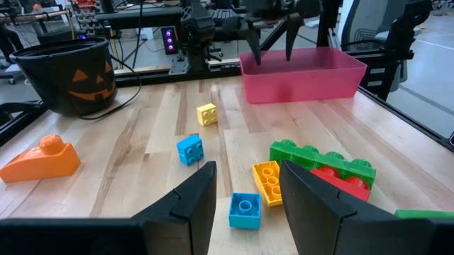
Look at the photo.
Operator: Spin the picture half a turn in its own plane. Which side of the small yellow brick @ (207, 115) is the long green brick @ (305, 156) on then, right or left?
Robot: Left.
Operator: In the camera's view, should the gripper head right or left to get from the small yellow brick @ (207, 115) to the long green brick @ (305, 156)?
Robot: Right.
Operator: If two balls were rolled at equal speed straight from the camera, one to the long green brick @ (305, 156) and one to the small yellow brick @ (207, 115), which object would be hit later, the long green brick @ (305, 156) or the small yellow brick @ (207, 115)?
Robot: The small yellow brick.
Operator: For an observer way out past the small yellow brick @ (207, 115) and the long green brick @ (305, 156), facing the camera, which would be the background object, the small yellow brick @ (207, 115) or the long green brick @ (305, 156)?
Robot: The long green brick.
